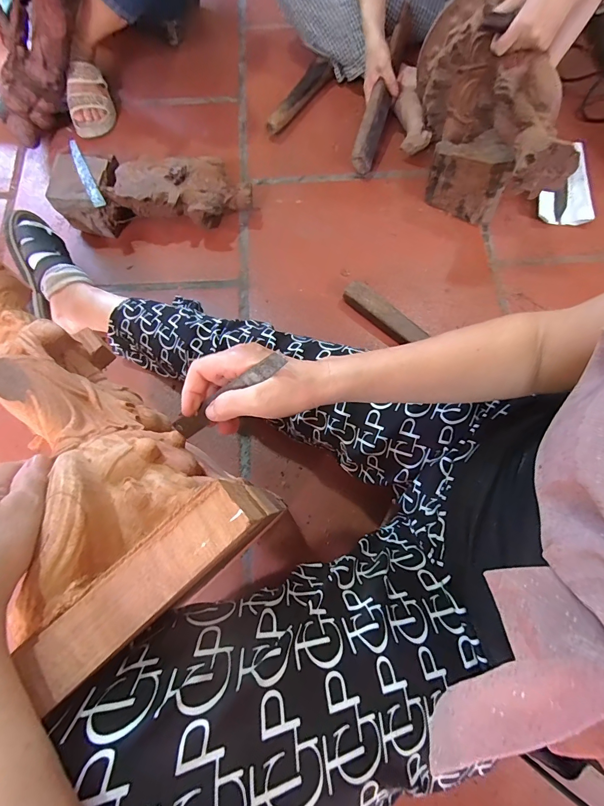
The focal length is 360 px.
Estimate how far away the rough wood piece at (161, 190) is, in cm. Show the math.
Edges: (45, 193), (252, 201)
Real size ≈ 41.4 cm
Size in pixels = √((252 - 45)² + (201 - 193)²) = 207 px
Distance = focal length · real size / size in pixels = 360 · 41.4 / 207 = 72.0 cm
